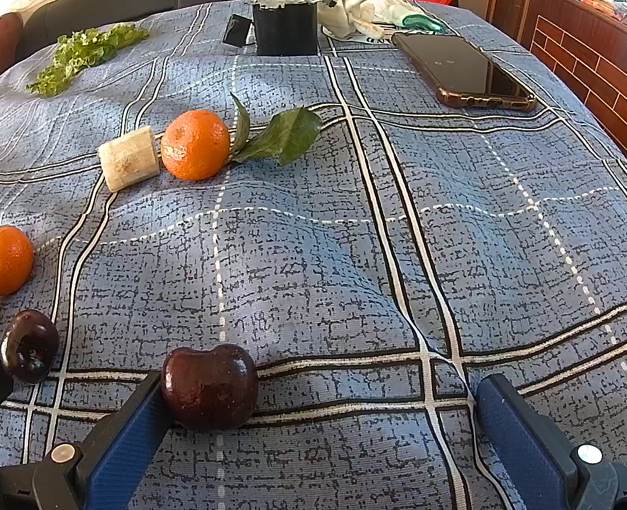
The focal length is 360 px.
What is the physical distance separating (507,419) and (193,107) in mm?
257

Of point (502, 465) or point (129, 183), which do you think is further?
point (129, 183)

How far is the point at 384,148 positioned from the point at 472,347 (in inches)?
4.54

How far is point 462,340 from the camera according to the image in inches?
4.47

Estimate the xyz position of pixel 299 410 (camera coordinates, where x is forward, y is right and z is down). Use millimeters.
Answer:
(101, -5, 47)

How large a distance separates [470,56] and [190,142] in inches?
9.84

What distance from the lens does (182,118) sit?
0.165m

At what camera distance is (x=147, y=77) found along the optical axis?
27.5 centimetres

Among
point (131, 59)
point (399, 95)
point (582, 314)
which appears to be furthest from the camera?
point (131, 59)

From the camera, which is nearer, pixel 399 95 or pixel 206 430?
pixel 206 430

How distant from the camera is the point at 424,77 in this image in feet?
0.795

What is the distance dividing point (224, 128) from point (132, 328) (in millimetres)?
104

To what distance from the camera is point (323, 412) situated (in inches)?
3.85

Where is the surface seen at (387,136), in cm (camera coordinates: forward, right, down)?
(19.1, 4.1, -6.7)

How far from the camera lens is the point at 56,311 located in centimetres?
13.0

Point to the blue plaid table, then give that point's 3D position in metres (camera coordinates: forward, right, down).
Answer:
(332,249), at (0.139, 0.007, -0.002)

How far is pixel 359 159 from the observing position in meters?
0.181

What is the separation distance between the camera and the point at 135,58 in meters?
0.336

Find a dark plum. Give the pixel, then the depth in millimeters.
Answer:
[209,387], 94 millimeters
